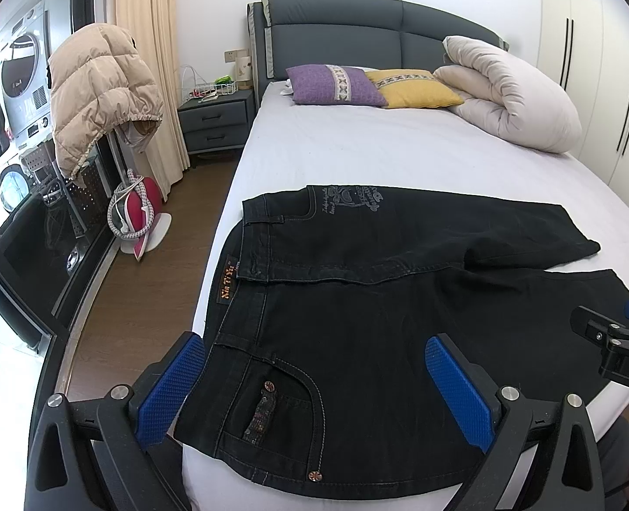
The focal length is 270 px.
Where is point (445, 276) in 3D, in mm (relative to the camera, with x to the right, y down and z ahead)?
(159, 25, 302)

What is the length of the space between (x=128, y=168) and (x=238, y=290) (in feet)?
3.882

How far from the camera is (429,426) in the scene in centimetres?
18.7

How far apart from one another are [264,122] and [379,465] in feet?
3.022

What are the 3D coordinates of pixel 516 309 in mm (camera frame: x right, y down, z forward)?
(253, 66, 265)

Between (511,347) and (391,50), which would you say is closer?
(511,347)

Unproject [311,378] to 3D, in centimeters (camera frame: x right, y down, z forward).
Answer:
(-0.3, 10.8, 22.1)

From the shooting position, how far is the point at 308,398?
0.682 feet

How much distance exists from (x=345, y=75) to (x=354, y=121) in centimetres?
40.5

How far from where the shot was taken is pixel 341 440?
181 millimetres

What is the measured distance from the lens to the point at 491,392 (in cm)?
6.4

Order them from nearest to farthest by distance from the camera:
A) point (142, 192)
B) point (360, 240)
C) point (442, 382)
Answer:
point (442, 382) → point (360, 240) → point (142, 192)

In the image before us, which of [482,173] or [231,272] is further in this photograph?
[482,173]

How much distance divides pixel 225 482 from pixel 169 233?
4.104 feet

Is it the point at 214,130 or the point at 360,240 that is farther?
the point at 214,130

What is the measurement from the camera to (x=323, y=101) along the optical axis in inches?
38.84

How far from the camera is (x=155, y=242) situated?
3.687ft

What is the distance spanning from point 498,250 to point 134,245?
130.3cm

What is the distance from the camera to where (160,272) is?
102.0 cm

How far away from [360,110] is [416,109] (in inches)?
12.18

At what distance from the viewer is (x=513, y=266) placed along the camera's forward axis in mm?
310

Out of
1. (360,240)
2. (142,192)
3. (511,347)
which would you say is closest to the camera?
(511,347)

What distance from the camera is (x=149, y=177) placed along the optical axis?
1.087 metres
